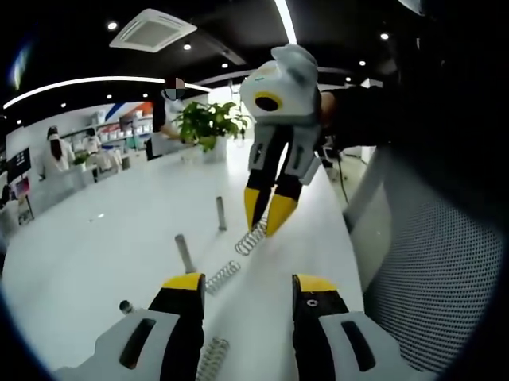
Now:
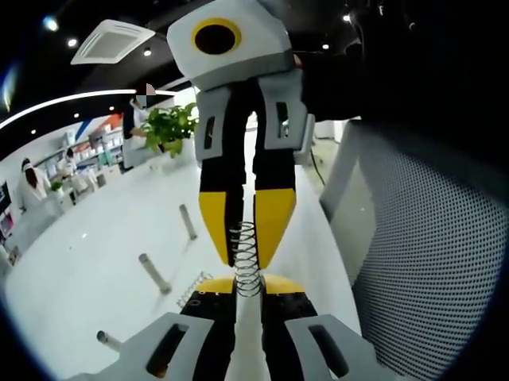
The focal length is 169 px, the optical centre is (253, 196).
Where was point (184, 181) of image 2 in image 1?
[216, 176]
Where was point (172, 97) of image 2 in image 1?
[207, 93]
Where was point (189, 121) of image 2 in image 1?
[225, 120]
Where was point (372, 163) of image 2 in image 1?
[394, 185]
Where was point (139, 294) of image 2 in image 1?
[162, 272]
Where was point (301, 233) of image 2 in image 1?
[323, 240]
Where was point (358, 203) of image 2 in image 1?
[377, 220]
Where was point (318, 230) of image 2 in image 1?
[338, 239]
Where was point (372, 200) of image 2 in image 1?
[390, 218]
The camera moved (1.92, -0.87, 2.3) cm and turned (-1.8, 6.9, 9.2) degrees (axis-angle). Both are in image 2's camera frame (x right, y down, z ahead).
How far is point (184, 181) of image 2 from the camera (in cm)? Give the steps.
In image 1: (216, 176)
Lens distortion: small
With the camera's turn undone = (216, 176) rotated by (1.8, -6.9, -9.2) degrees = (191, 178)
Parallax in x = 191 - 184 = 7 px, too small to triangulate
Depth by eye: about 53.8 cm
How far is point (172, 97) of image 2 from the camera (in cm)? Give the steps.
In image 1: (207, 93)
Lens distortion: too large to triangulate
Depth by eye: about 425.8 cm
